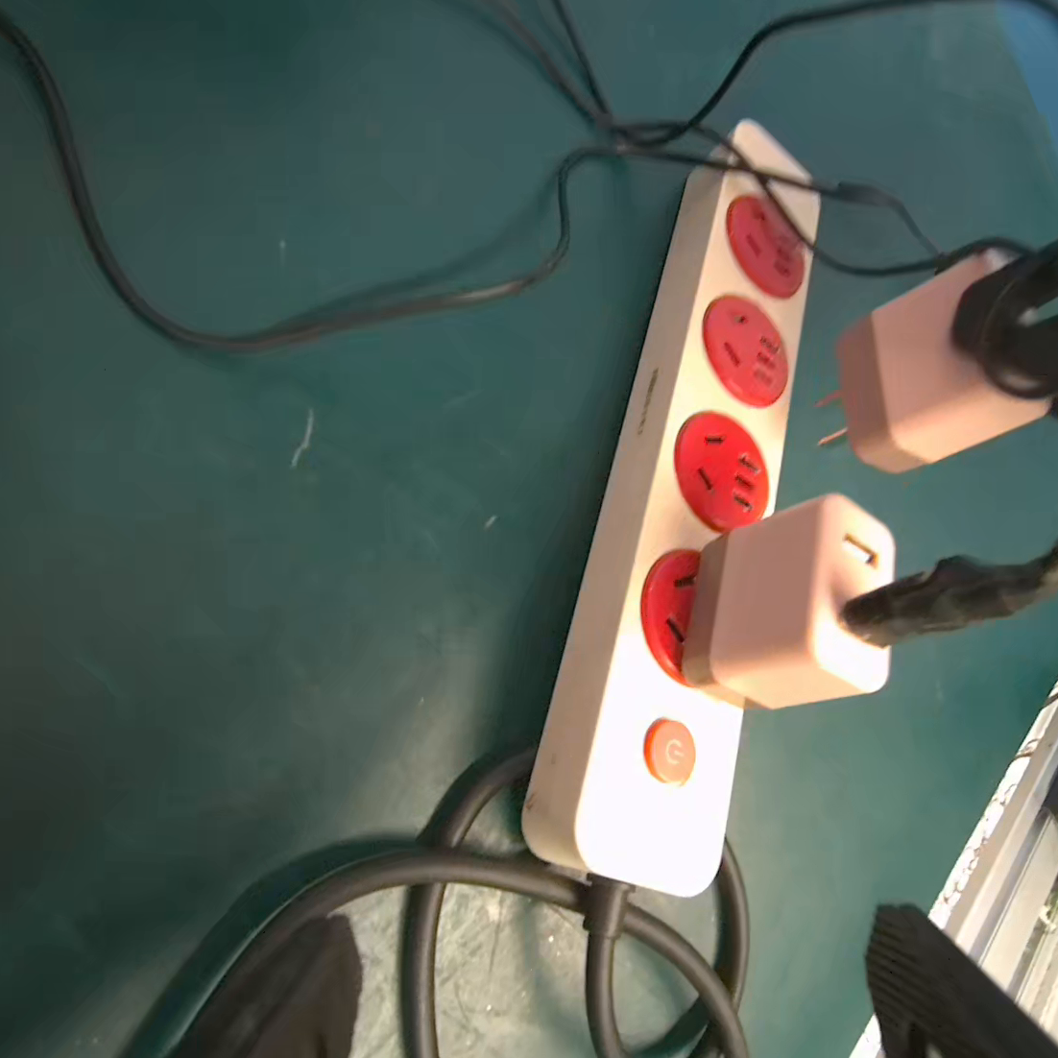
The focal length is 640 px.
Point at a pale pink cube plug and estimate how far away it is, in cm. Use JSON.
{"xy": [922, 377], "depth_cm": 16.8}
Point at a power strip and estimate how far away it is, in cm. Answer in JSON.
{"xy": [634, 829], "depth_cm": 15.8}
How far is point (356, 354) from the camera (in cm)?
17.1
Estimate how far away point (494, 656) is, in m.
0.18
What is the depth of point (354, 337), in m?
0.17
